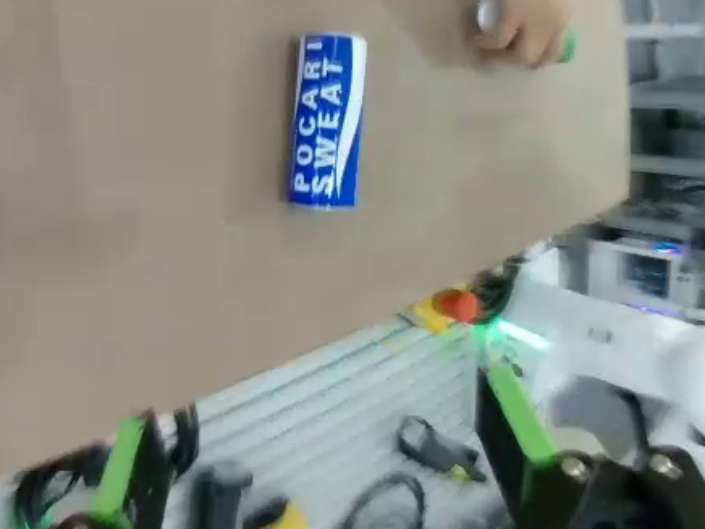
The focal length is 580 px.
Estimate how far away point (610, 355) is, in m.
0.72
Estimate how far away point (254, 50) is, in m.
0.43
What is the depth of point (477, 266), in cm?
63.5
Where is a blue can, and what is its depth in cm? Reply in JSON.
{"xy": [330, 75], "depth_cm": 41.6}
